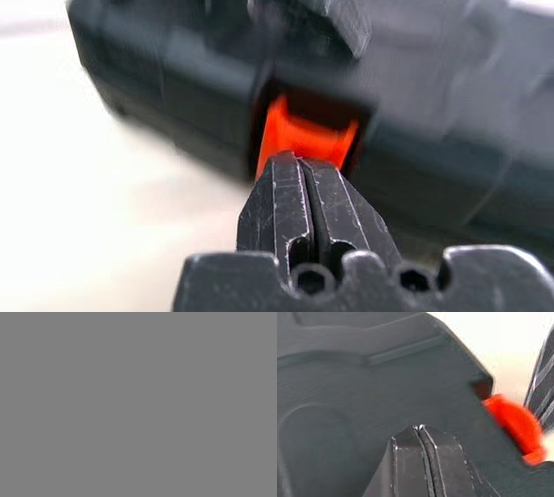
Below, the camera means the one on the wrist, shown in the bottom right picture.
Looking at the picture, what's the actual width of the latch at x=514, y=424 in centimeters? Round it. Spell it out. one centimetre
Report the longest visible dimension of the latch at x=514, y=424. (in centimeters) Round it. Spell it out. three centimetres
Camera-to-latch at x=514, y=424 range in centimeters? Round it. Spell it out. twelve centimetres
